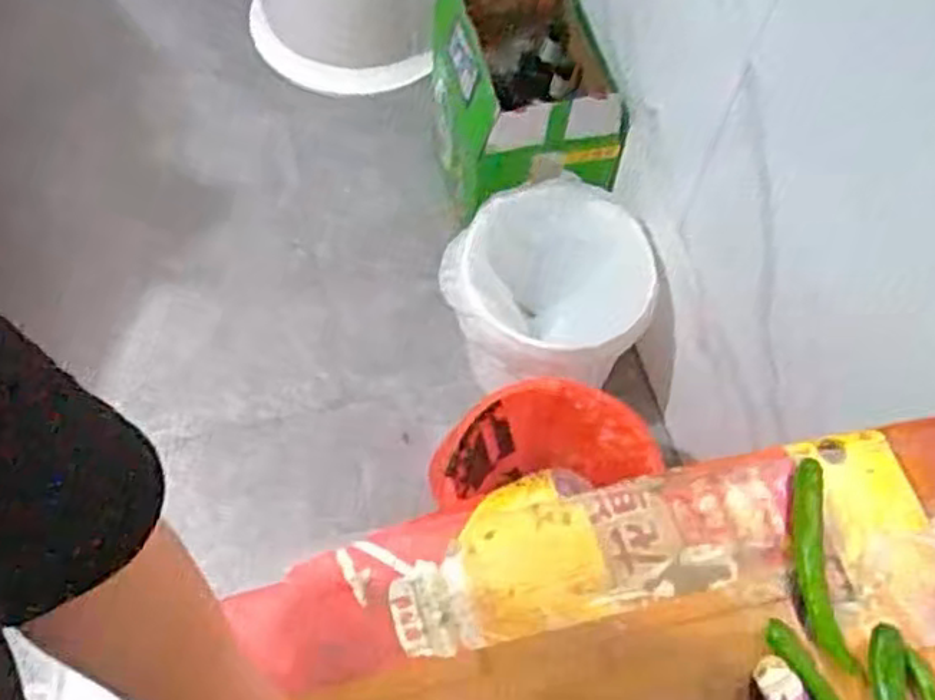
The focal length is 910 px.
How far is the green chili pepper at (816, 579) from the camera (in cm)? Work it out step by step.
Edge pixels: (806, 457), (848, 672)
True size ≈ 14.8 cm
Apparent size = √((848 - 806)² + (672 - 457)²) = 219 px
Depth = focal length · true size / apparent size = 910 · 14.8 / 219 = 61.5 cm
